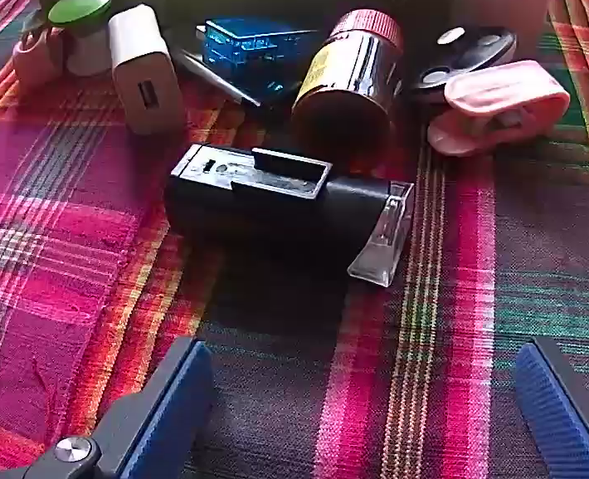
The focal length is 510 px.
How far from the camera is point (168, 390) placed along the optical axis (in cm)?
9.6

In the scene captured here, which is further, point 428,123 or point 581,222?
point 428,123

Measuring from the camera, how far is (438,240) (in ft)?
0.462

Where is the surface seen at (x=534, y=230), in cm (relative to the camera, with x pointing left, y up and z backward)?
(-7.0, 0.2, -13.9)

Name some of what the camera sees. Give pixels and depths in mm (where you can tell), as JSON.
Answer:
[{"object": "red-capped bottle", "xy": [352, 80], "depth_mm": 136}, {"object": "blue case", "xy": [252, 47], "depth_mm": 160}, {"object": "green-topped spool", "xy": [82, 22], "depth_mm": 189}, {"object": "clear clip", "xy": [385, 242]}, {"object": "black box", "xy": [281, 197], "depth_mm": 128}, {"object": "pink clip", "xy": [497, 109], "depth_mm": 137}]

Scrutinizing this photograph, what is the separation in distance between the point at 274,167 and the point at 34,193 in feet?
0.316

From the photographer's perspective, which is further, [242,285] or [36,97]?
[36,97]

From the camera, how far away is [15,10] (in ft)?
0.884

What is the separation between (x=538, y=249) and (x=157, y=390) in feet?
0.354

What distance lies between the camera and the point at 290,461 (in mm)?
111

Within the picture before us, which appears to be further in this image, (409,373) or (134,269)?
(134,269)

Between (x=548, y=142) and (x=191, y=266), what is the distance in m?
0.124

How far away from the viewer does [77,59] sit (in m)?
0.207

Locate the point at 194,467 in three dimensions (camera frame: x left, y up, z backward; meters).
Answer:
(0.025, -0.054, -0.112)

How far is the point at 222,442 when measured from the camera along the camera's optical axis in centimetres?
11.5

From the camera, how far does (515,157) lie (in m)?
0.155

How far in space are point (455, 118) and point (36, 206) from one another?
0.480 feet

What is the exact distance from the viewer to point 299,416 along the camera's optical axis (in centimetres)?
11.7
